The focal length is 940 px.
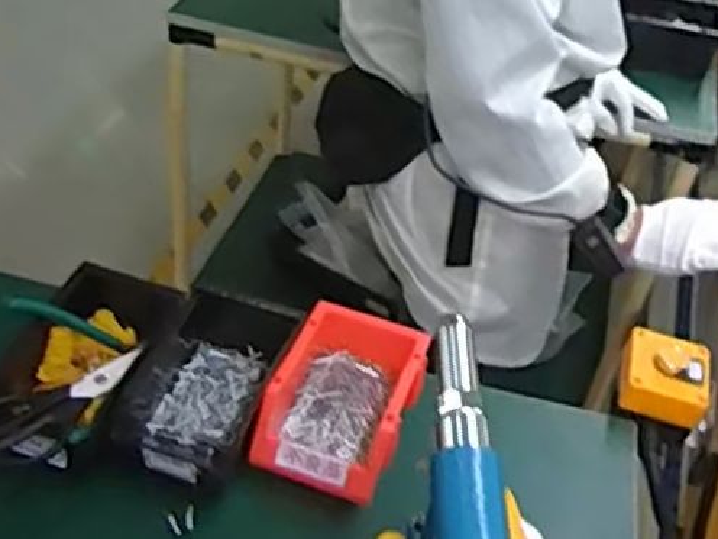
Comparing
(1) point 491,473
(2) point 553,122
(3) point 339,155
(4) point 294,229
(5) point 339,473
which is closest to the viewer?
(1) point 491,473

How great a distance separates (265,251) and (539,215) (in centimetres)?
108.1

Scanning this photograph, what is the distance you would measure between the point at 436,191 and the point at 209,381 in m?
0.41

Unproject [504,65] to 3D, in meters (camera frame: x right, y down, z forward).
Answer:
(0.142, -0.198, 0.920)

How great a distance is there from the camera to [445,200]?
1139mm

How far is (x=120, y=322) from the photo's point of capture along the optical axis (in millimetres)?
883

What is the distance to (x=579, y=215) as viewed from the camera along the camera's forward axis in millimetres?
1040

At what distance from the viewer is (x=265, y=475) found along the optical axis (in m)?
0.78

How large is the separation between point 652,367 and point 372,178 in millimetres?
435

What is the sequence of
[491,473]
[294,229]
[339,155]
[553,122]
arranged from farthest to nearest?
[294,229] > [339,155] > [553,122] > [491,473]

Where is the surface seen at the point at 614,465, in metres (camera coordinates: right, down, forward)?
(0.229, 0.176, 0.851)

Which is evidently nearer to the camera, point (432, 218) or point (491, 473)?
point (491, 473)

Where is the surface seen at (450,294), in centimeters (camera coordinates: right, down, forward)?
(11.3, 3.1, 116.4)

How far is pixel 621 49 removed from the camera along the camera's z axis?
3.728 ft

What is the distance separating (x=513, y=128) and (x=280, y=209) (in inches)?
43.06

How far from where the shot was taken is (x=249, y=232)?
6.876ft

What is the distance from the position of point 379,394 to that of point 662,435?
28.5 cm

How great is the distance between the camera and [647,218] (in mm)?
1124

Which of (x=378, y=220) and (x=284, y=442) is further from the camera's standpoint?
(x=378, y=220)

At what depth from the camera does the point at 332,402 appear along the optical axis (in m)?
0.82

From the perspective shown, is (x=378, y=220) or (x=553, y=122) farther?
(x=378, y=220)

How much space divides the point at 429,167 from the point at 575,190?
19.5cm

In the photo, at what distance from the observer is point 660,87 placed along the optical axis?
62.97 inches
